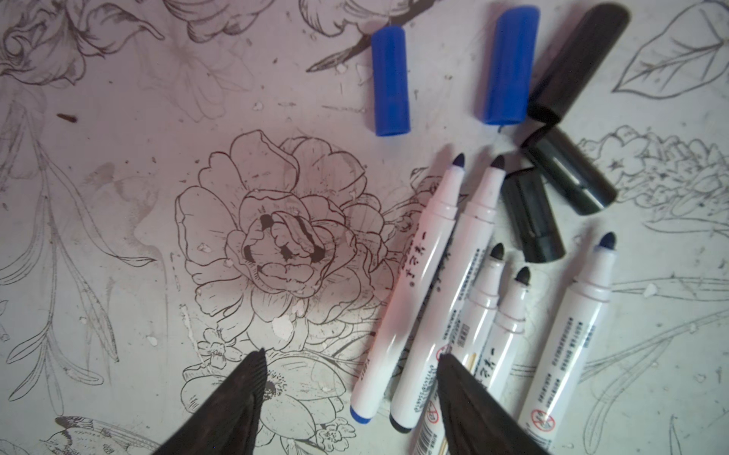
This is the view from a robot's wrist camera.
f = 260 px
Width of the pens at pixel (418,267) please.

1.4 cm.

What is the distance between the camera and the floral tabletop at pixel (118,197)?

13.1 cm.

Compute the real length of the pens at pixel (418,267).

13.0 cm.

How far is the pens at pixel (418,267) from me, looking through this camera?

11.0 cm.

